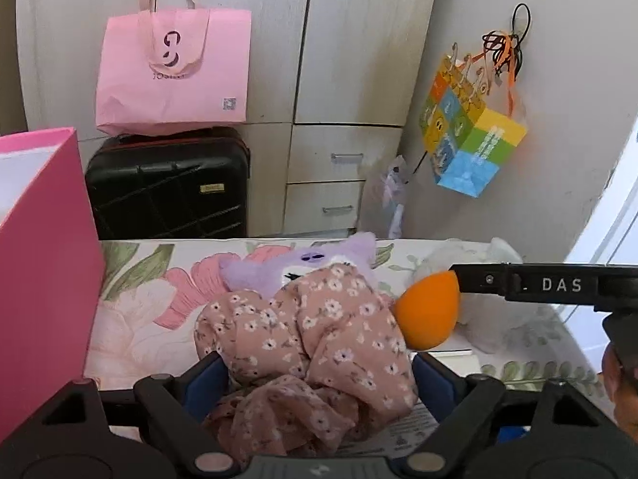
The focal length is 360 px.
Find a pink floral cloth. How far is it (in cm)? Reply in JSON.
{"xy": [317, 360], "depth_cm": 12.4}
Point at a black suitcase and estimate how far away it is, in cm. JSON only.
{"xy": [182, 185], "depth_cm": 66.5}
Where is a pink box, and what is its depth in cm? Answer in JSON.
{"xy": [16, 338], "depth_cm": 10.2}
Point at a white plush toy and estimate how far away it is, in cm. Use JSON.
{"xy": [486, 318], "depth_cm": 24.9}
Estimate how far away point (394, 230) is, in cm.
102.9
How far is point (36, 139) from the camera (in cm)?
15.5
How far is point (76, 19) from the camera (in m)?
0.51
